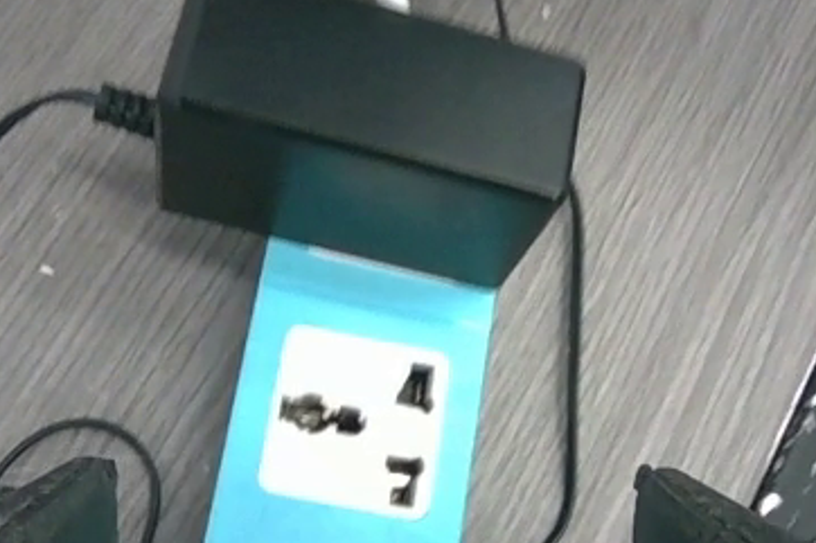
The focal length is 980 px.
How far does the black adapter lie from the point of view of this shot? Report lengths in mm. 160
Longest side of the black adapter — how long? Report lengths in mm. 69
What's the minimum gripper opening that fits around the black adapter? Report lengths in mm. 47
